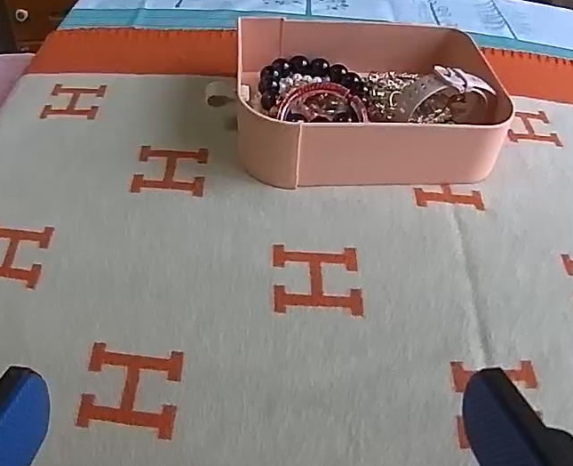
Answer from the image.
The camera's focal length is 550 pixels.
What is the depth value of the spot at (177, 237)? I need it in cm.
30.3 cm
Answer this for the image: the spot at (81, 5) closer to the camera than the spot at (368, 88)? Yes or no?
No
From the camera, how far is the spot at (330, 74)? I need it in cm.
39.7 cm
